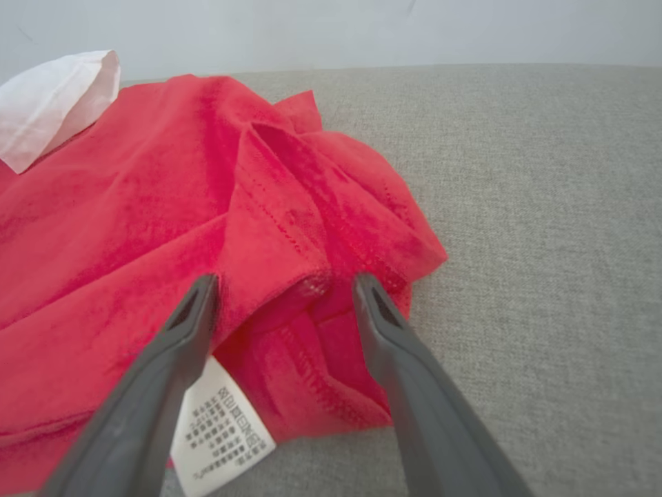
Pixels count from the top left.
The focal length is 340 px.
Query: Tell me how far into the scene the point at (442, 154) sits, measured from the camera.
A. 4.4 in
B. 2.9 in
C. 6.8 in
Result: C. 6.8 in
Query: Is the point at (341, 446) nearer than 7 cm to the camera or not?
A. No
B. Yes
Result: A. No
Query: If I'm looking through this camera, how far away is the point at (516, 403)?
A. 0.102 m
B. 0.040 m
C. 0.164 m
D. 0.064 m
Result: A. 0.102 m
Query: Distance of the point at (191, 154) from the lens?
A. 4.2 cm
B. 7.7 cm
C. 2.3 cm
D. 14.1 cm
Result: D. 14.1 cm
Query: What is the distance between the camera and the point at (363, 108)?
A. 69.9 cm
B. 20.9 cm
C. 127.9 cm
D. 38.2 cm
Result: B. 20.9 cm
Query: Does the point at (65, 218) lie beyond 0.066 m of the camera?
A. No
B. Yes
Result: B. Yes
